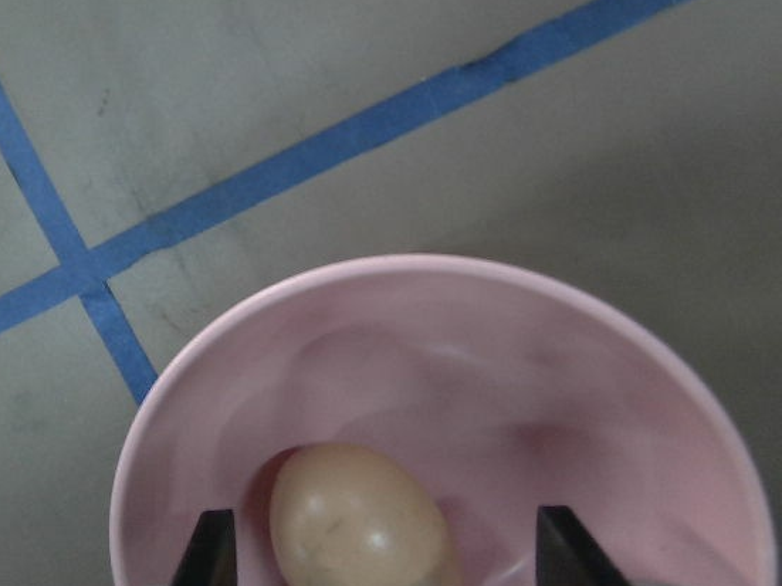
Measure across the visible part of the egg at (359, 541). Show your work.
Real size ≈ 4.5 cm
Endpoints: (271, 541), (452, 541)
Apparent size = 452 − 271 = 181 px
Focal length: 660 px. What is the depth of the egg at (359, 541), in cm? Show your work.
Distance = focal length × real size ÷ apparent size = 660 × 4.5 ÷ 181 = 16.4 cm
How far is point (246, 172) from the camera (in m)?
0.175
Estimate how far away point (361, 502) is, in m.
0.158
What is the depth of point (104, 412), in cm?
19.7
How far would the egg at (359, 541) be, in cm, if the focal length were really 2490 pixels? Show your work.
Distance = focal length × real size ÷ apparent size = 2490 × 4.5 ÷ 181 = 61.9 cm
